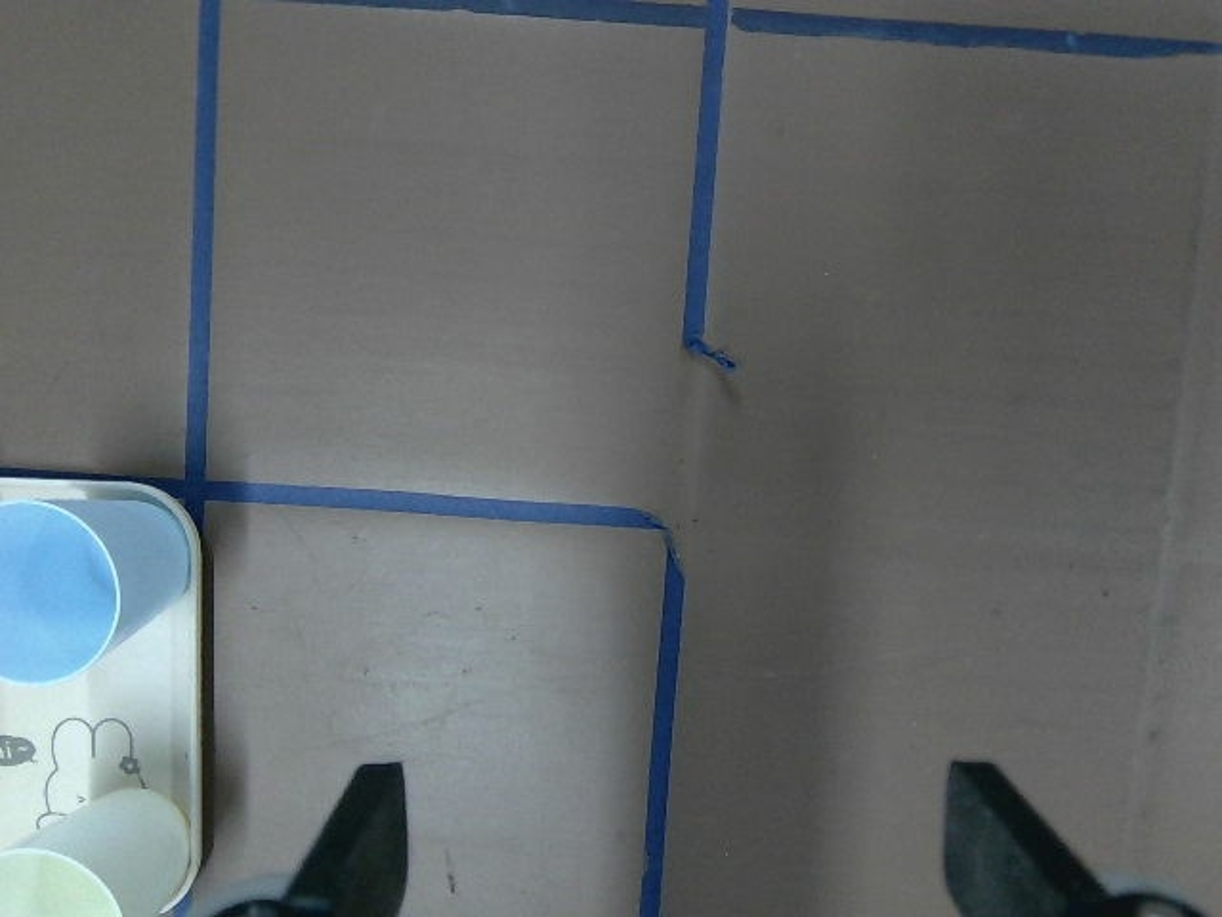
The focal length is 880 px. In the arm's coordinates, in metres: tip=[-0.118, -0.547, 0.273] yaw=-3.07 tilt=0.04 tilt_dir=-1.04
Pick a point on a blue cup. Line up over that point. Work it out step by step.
Blue cup: at (60, 591)
Where the gripper would land: (651, 538)
Gap right in the image ≈ -0.282 m
Gap up in the image ≈ -0.020 m
Image right, in the arm's axes = (cos(yaw), sin(yaw)) = (cos(-3.07), sin(-3.07)) = (-0.997, -0.072)
Image up, in the arm's axes = (-sin(yaw), cos(yaw)) = (0.072, -0.997)
Move = gap right × image right + gap up × image up = -0.282 × (-0.997, -0.072) + (-0.020) × (0.072, -0.997) = (0.280, 0.040) m
New position = tip + move = (-0.118, -0.547) + (0.280, 0.040) = (0.162, -0.507) m
Distance to move = √(0.280² + 0.040²) = 0.283 m
Lined up before the move (within 0.02 m)? 0.283 ≥ 0.02, so no
